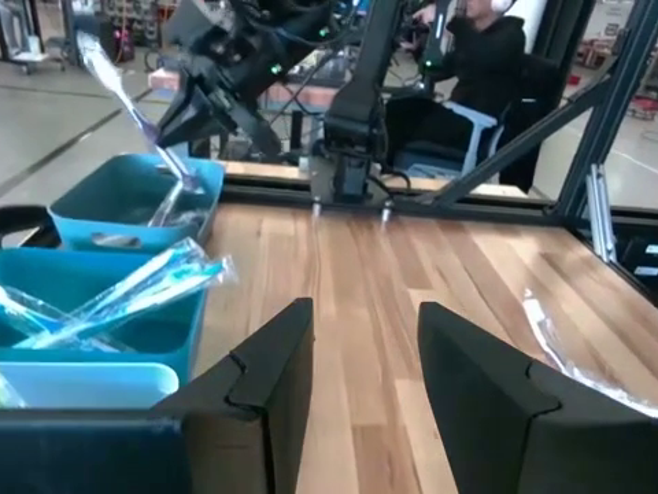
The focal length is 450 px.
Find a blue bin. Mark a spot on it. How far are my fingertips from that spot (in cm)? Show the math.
Where the fingertips would meet: pixel (368, 328), depth ≈ 11.0 cm
Blue bin: pixel (107, 207), depth ≈ 54.7 cm
Forward = object depth − fingertip depth = 54.7 − 11.0 = 43.7 cm
Right of the fingertips ≈ -28.2 cm
Down from the fingertips ≈ -7.2 cm
Total distance = √(forward² + right² + down²) = √(43.7² + (-28.2)² + (-7.2)²) = 52.5 cm
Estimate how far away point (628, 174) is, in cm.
320.5
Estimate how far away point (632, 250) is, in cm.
75.1
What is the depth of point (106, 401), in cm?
29.6
